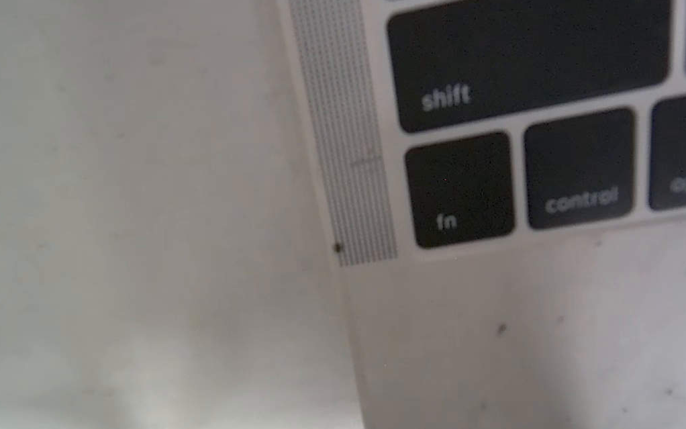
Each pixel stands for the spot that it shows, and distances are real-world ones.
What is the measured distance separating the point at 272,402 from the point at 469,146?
62mm

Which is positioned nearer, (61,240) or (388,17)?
(388,17)

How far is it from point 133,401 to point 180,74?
0.215 ft

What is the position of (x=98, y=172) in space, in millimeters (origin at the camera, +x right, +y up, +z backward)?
(-44, 7, -83)

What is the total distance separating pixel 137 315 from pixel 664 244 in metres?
0.096

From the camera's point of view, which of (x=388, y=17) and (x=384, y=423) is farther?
(x=384, y=423)

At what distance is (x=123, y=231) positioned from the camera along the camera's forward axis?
0.086 metres

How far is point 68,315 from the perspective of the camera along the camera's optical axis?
92 mm

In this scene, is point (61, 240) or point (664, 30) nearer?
point (664, 30)

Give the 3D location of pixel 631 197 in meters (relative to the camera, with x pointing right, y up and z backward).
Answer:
(0.044, 0.002, -0.069)

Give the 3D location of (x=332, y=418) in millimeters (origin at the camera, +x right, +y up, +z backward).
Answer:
(-2, -41, -92)

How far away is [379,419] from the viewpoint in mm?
87

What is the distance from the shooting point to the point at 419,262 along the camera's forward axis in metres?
0.076

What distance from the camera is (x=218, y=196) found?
0.269 feet

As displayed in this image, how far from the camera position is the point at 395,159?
7.2 cm

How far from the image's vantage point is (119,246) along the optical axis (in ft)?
0.285

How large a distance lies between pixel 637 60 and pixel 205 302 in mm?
80

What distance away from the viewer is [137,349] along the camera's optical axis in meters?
0.093

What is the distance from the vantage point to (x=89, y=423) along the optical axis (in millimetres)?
100

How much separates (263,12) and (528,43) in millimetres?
39

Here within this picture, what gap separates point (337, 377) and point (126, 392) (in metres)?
0.047
